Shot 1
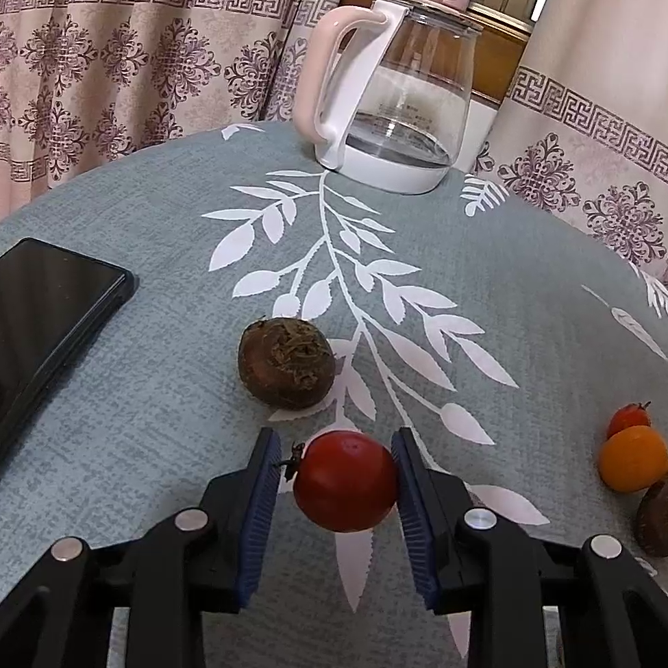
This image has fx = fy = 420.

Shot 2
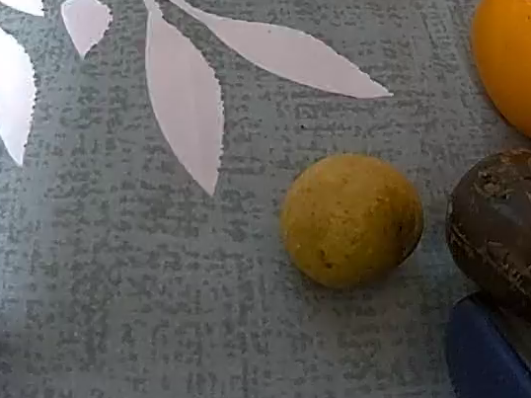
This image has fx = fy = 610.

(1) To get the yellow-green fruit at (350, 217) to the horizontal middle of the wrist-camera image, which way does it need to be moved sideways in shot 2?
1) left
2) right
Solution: 1)
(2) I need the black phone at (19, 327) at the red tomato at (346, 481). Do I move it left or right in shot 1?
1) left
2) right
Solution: 2)
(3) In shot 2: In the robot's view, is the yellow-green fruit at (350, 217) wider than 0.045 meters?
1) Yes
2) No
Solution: 2)
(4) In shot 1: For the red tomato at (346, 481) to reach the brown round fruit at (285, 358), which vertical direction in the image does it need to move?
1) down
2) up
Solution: 2)
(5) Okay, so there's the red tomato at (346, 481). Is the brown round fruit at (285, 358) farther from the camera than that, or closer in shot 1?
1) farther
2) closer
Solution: 1)
